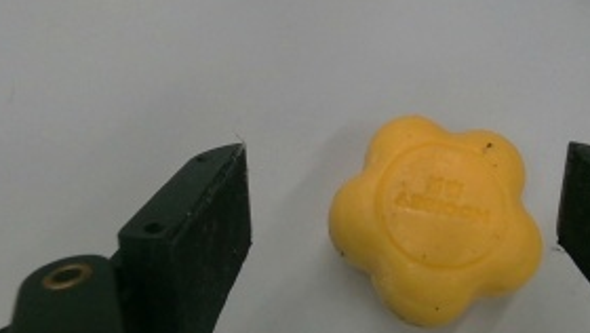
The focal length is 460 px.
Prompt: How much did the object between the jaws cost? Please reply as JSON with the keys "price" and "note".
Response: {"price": null, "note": "The photo doesn't show what it cost, so I can't tell."}

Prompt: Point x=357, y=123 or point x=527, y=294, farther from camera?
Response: Point x=357, y=123.

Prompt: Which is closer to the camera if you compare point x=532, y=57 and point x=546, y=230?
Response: Point x=546, y=230.

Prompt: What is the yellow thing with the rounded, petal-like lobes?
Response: It looks like a flower-shaped bar of soap with faint lettering pressed into its middle.

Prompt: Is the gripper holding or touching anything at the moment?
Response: No, the gripper's jaws are open and don't appear to be touching anything.

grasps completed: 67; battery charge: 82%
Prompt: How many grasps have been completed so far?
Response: 67 grasps have been completed so far.

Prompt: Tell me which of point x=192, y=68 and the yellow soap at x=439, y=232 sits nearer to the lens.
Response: The yellow soap at x=439, y=232.

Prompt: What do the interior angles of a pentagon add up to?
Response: The interior angles of a simple pentagon add up to 540 degrees.

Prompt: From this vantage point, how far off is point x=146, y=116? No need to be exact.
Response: 19 centimeters.

